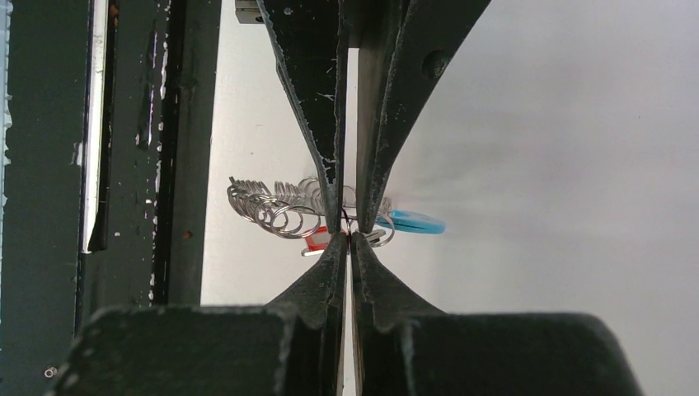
From the jaws, how far left or right is the blue segment in mm? right 57
Estimate the distance between the camera and the blue segment. Give it in mm. Leave out the unit. 330
